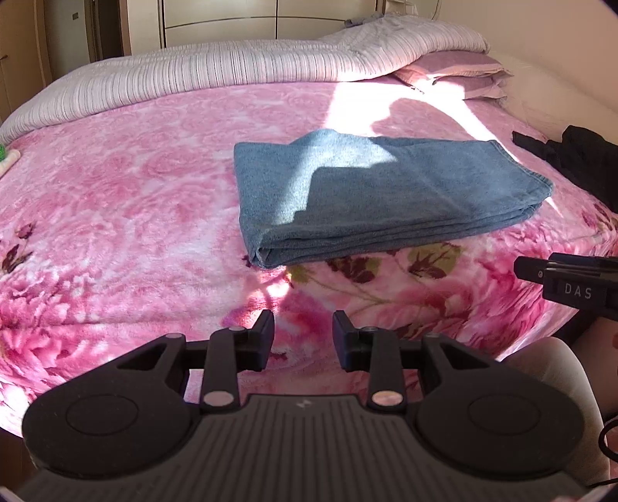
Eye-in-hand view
### Could you figure out which of the spot at pixel x=229, y=26 and the blue folded towel @ x=378, y=200 is farther away? Answer in a sentence.
Seen from the camera, of the spot at pixel x=229, y=26 and the blue folded towel @ x=378, y=200 the further one is the spot at pixel x=229, y=26.

### Could you figure out which of the spot at pixel x=347, y=182 and the spot at pixel x=542, y=155 is farther away? Answer in a sentence.
Seen from the camera, of the spot at pixel x=347, y=182 and the spot at pixel x=542, y=155 the further one is the spot at pixel x=542, y=155.

### Could you figure out which of the spot at pixel x=372, y=334 and the pink floral blanket @ x=115, y=232 is farther away? Answer in a sentence.
Seen from the camera, of the spot at pixel x=372, y=334 and the pink floral blanket @ x=115, y=232 the further one is the pink floral blanket @ x=115, y=232.

### Could you figure out which of the spot at pixel x=368, y=276 and the spot at pixel x=256, y=352 is farther away? Answer in a sentence.
Seen from the camera, of the spot at pixel x=368, y=276 and the spot at pixel x=256, y=352 the further one is the spot at pixel x=368, y=276.

### Need depth of the spot at pixel x=418, y=104 from the camera. Answer in a sentence.
From the lens, the spot at pixel x=418, y=104 is about 0.720 metres away.

